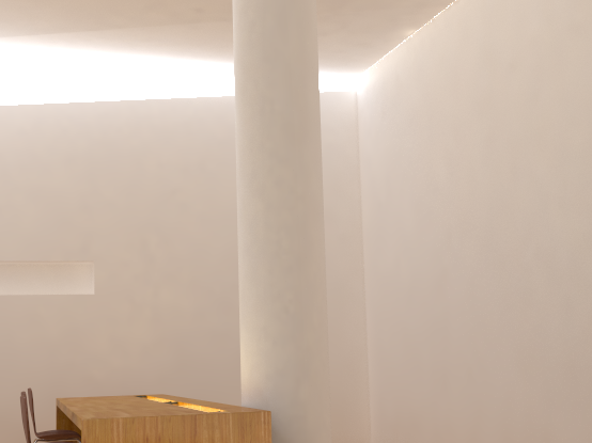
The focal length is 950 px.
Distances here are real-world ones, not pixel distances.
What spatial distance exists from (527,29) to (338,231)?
117 inches

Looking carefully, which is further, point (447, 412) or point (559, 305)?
point (447, 412)

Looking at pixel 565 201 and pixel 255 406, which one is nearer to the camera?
pixel 255 406

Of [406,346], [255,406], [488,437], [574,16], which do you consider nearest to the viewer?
[255,406]

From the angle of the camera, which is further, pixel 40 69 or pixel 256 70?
pixel 40 69

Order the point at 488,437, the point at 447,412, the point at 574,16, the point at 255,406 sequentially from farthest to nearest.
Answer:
the point at 447,412 → the point at 488,437 → the point at 574,16 → the point at 255,406

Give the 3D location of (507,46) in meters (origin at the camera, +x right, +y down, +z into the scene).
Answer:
(1.25, -1.04, 5.66)

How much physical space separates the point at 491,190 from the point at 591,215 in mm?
1087

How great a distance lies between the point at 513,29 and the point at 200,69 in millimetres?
3068

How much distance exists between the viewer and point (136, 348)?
24.2 ft

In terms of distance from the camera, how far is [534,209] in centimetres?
533

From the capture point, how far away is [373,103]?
7.82m

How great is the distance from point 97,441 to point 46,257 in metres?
3.83

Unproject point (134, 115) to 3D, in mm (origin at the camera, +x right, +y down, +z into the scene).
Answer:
(-1307, -854, 7643)

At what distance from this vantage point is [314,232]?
14.9ft

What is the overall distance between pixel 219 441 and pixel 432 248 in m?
3.20

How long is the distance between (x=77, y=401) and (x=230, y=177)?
8.64 ft

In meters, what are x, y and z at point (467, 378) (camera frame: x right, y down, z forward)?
(1.10, 1.01, 6.10)

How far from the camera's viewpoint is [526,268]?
17.7ft

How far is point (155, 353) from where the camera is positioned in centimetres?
740

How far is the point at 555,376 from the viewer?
5100 mm

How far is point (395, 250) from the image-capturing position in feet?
24.0

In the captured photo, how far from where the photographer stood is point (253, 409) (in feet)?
13.4
